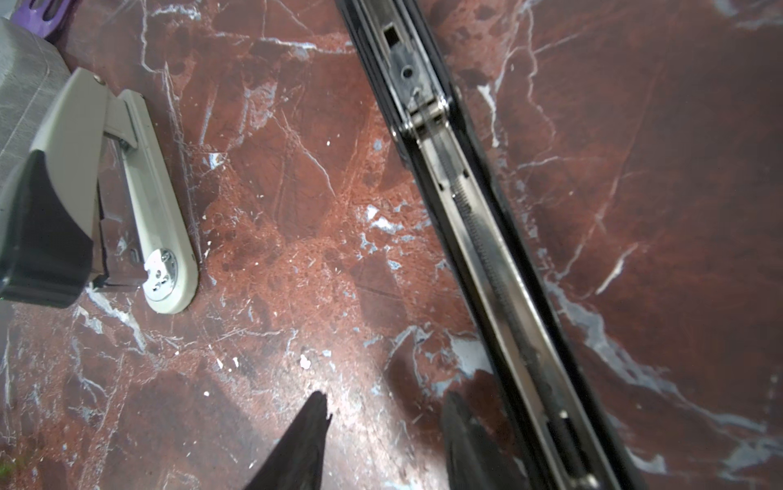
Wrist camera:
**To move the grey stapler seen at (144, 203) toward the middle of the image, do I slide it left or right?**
right

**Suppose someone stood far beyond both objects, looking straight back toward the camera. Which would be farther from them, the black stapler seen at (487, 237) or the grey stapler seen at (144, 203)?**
the black stapler

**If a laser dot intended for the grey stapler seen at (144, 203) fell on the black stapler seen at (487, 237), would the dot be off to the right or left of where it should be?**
right

